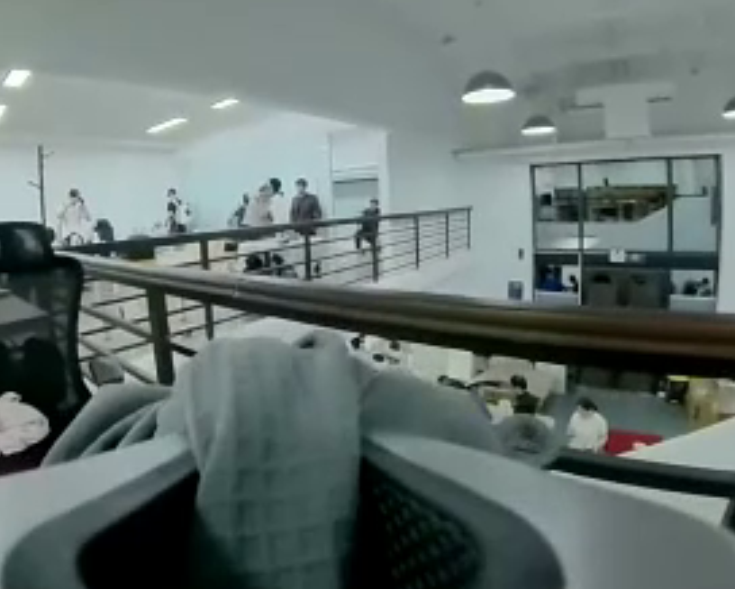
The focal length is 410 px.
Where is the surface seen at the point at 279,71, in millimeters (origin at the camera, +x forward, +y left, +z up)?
(3111, 722, 1931)

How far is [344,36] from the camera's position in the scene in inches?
141.13

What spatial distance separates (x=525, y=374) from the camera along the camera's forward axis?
743.7cm

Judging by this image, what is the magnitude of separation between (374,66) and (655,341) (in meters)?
4.473

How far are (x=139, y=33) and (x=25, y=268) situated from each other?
1996 millimetres

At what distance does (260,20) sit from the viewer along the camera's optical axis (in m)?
2.769

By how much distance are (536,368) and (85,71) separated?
7.792 m

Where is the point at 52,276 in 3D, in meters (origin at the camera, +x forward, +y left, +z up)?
(1.062, 1.000, 0.027)

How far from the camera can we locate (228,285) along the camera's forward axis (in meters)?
0.886

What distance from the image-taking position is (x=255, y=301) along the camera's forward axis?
838 mm

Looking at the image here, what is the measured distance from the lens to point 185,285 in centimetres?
97.3

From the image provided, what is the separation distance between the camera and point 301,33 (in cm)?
315.4

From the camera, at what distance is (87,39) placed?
5.829 feet

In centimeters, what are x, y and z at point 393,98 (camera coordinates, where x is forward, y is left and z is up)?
(457.3, -36.7, 235.2)

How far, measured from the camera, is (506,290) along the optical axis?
24.304 ft

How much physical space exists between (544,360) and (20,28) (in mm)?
2776
